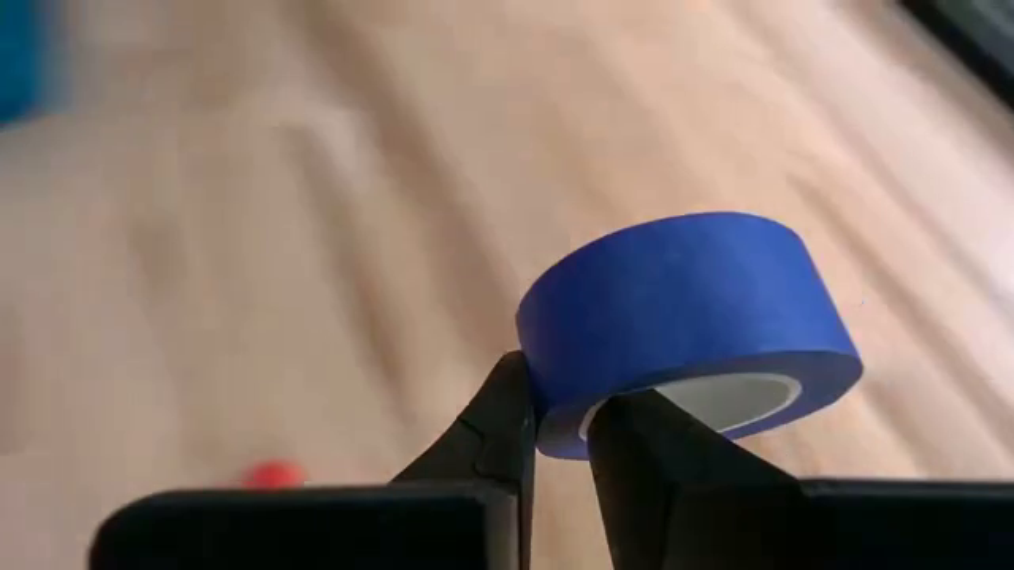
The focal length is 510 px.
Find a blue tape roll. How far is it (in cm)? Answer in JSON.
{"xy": [682, 309], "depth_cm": 7.7}
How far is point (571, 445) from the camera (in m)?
0.10
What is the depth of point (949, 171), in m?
0.30
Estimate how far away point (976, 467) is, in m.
0.24
